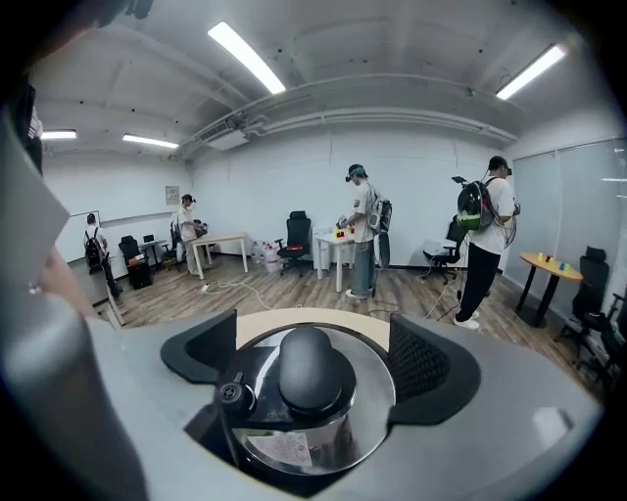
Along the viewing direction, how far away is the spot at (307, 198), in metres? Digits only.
2.937
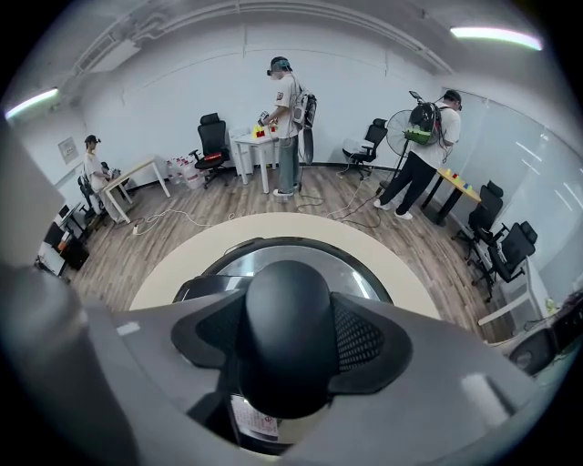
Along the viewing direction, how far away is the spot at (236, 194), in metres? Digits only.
2.069
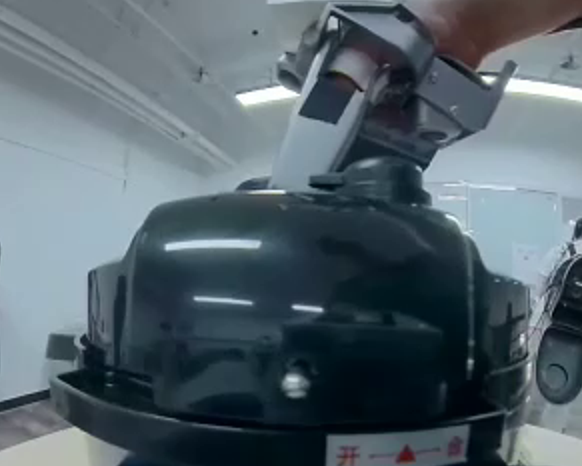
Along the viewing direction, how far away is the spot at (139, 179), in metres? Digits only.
3.528
